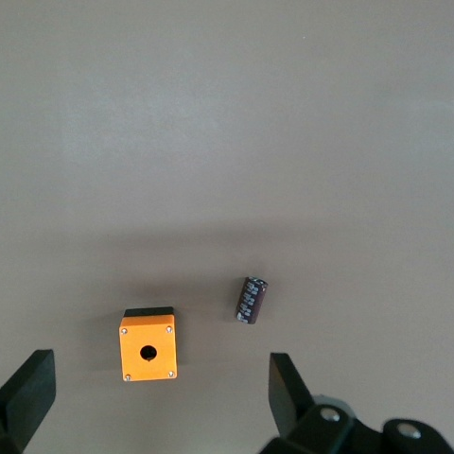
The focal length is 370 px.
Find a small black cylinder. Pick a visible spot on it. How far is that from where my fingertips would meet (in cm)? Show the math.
Where the fingertips would meet: pixel (165, 361), depth ≈ 16.4 cm
Small black cylinder: pixel (252, 298), depth ≈ 51.4 cm
Forward = object depth - fingertip depth = 51.4 - 16.4 = 35.0 cm
Right of the fingertips ≈ 9.8 cm
Down from the fingertips ≈ 3.8 cm
Distance = sqrt(forward^2 + right^2 + down^2) = sqrt(35.0^2 + 9.8^2 + 3.8^2) = 36.5 cm
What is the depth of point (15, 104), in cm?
47.5
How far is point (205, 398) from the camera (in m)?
0.560
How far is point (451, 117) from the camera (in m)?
0.509
